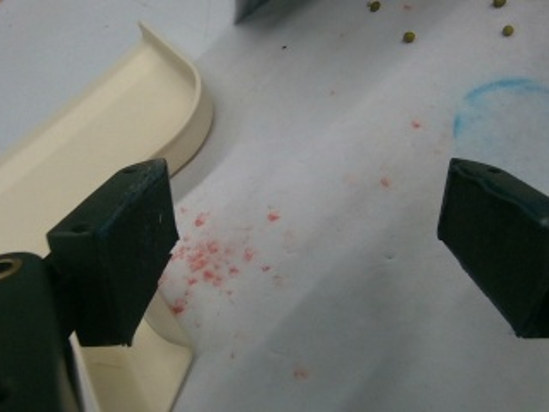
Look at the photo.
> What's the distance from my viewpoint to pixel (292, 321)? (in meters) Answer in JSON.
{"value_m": 0.130}
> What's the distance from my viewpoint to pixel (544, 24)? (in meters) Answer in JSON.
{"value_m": 0.152}
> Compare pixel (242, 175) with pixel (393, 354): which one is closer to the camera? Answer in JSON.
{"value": "pixel (393, 354)"}
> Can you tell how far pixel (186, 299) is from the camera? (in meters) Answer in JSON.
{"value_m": 0.146}
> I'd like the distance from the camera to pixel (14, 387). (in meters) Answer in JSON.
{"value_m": 0.048}
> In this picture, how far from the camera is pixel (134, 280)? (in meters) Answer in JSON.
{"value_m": 0.083}
